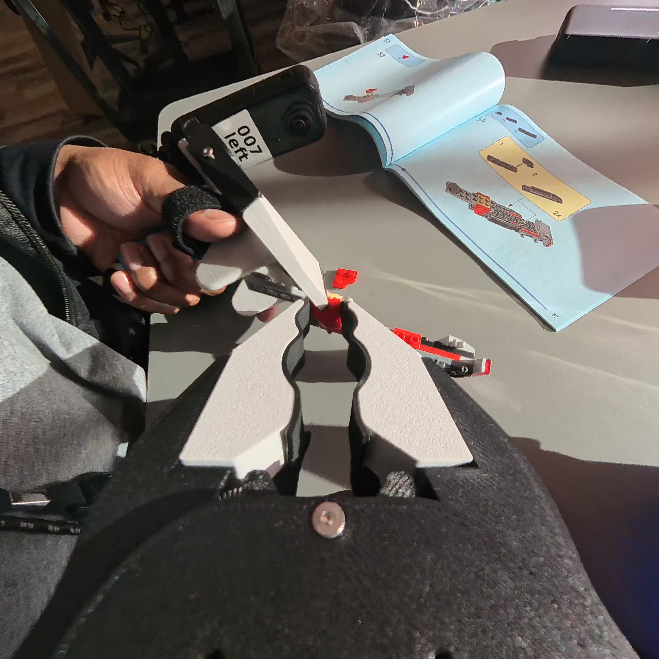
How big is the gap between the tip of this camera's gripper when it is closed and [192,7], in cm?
363.6

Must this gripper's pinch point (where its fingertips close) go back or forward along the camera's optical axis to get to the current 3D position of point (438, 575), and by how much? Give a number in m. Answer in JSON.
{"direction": "back", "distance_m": 0.109}

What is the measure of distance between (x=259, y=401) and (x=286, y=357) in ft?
0.07

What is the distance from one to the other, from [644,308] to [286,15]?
1047 millimetres

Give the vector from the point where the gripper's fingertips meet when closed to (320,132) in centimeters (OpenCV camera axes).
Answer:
(-0.6, -13.7, 6.0)

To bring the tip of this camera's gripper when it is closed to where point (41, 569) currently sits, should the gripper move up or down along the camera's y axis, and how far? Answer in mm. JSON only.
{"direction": "down", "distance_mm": 126}

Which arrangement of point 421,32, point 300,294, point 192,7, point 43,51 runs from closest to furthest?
point 300,294, point 421,32, point 43,51, point 192,7

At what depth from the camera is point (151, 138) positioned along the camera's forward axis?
150.3 centimetres

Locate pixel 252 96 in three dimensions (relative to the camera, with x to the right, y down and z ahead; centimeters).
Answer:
(-5.2, -15.8, 18.8)

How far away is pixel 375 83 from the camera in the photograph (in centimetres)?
30.1

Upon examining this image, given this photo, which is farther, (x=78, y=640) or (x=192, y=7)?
(x=192, y=7)

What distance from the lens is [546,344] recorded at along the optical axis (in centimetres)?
18.0

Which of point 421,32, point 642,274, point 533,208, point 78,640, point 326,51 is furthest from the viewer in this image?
point 326,51

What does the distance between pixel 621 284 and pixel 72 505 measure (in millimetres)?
354

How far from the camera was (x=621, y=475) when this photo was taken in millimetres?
149

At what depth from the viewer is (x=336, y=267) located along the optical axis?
8.83 inches

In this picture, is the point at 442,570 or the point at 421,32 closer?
the point at 442,570

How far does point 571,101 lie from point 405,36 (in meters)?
0.21

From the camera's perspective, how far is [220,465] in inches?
2.47

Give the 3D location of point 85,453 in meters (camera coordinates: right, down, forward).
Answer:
(-0.141, 0.072, 0.160)

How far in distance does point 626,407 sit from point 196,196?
271 mm

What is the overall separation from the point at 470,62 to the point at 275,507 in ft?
1.18

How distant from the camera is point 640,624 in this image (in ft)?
0.42

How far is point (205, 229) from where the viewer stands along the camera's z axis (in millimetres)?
148

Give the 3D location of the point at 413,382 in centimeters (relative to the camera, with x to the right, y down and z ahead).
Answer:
(2.6, 1.7, 8.6)

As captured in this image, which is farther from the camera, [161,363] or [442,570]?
[161,363]

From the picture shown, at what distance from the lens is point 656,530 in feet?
0.46
